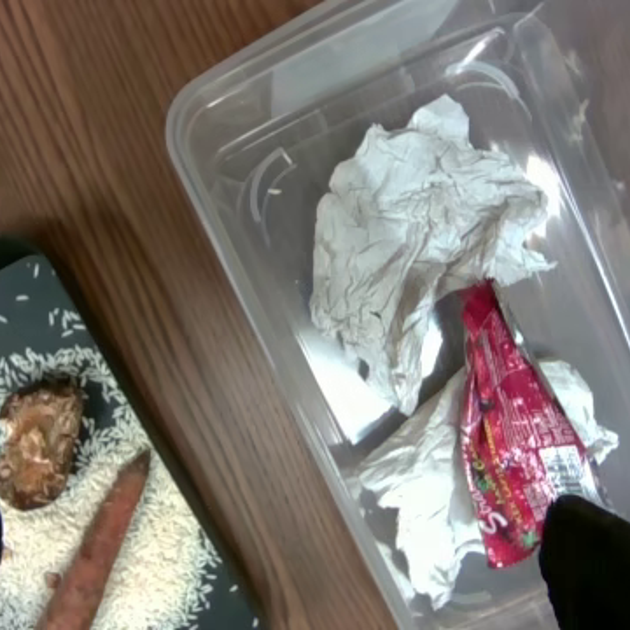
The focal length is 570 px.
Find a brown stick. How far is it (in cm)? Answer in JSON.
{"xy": [74, 602], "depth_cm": 28.7}
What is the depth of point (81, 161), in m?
0.29
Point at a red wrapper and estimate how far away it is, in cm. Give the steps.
Pixel: (522, 447)
Endpoints: (461, 433), (560, 408)
Size in pixels = sqrt((560 - 461)**2 + (433 - 408)**2) = 102 px
Real size ~ 4.7 cm
Depth = focal length * real size / size in pixels = 570 * 4.7 / 102 = 26.3 cm
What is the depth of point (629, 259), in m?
0.30
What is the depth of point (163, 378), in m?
0.30
